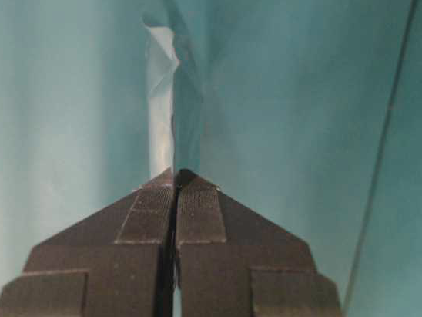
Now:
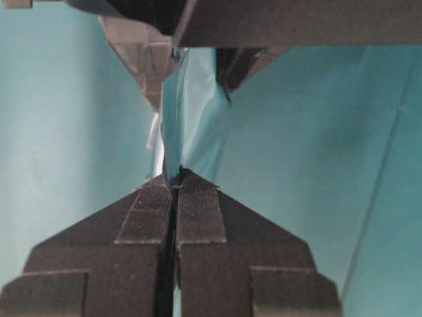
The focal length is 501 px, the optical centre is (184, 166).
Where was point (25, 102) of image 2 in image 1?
[45, 114]
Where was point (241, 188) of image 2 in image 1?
[244, 191]
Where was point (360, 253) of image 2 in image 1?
[360, 253]
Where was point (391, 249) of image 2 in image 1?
[391, 249]
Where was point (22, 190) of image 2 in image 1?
[43, 195]
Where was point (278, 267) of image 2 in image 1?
on the gripper
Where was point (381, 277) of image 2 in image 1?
[383, 277]
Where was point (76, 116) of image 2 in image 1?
[91, 126]
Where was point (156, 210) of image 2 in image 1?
on the gripper
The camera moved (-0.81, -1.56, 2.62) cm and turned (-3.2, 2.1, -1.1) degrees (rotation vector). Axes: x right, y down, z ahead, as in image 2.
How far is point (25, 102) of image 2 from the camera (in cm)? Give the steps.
Same point in image 1: (45, 114)
Lens distortion: small
Corrected for the turn = (45, 114) rotated by (3.2, -2.1, 1.1) degrees = (25, 82)
Shift in y = 82 - 102 = -20 px
Pixels from centre = 82 - 166 = -84 px
Depth = (focal length · move down - pixels from centre · move ahead) / shift = (501 · (-1.56) - (-84) · 2.62) / (-20) = (-781.56 - (-220.08)) / (-20) = -561.48 / (-20) = 28.1 cm
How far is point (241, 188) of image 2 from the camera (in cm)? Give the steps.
Same point in image 1: (244, 191)
Lens distortion: small
Corrected for the turn = (244, 191) rotated by (3.2, -2.1, 1.1) degrees = (225, 164)
Shift in y = 164 - 188 = -24 px
Pixels from centre = 164 - 166 = -2 px
Depth = (focal length · move down - pixels from centre · move ahead) / shift = (501 · (-1.56) - (-2) · 2.62) / (-24) = (-781.56 - (-5.24)) / (-24) = -776.32 / (-24) = 32.3 cm
